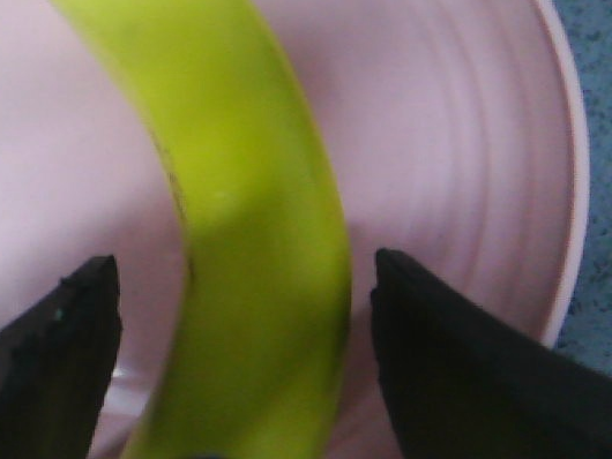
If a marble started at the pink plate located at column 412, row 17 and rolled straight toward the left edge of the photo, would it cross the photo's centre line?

yes

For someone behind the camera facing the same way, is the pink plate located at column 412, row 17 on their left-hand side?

no

